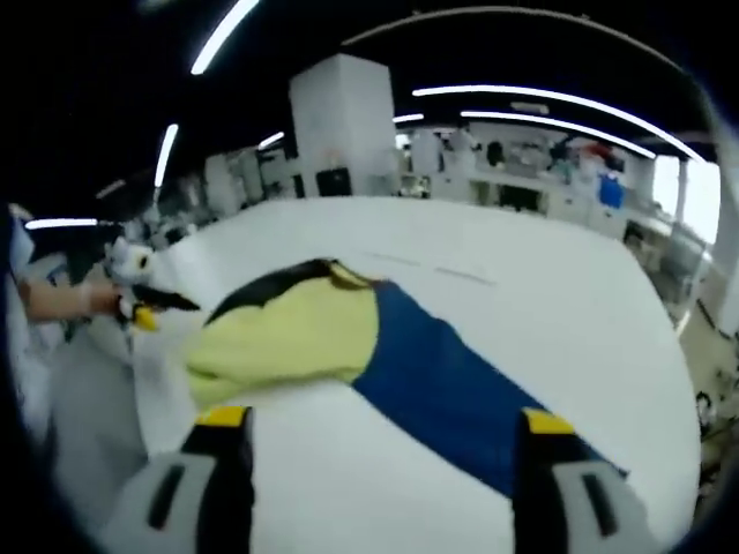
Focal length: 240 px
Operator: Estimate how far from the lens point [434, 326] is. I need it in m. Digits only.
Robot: 0.315
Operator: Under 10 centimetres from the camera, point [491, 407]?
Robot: no
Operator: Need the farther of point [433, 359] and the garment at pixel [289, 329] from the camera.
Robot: garment at pixel [289, 329]
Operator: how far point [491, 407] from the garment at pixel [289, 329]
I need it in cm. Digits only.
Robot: 27.5
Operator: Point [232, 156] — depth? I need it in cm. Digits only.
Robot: 438.6
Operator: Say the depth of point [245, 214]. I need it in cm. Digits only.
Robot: 146.0
